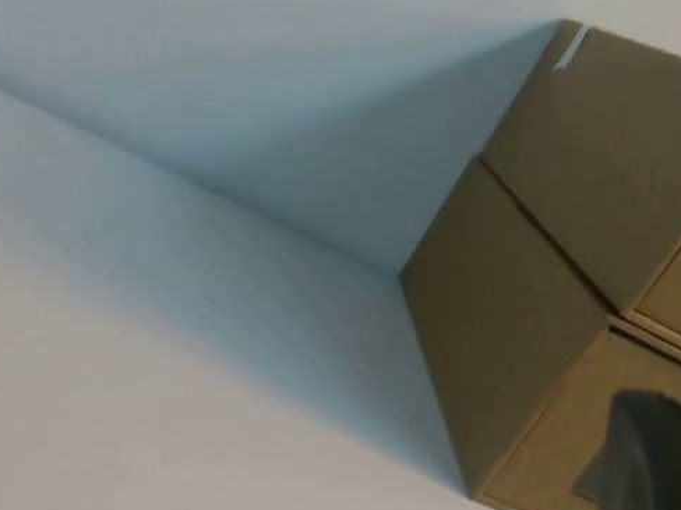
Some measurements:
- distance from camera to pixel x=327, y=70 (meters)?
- 0.636 m
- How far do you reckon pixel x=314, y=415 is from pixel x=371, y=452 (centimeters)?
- 3.6 cm
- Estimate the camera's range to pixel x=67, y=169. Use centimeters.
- 57.9 cm
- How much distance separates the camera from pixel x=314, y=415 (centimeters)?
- 45.3 cm
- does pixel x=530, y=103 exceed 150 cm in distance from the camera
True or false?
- false
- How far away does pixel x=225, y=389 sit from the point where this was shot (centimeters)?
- 43.1 cm
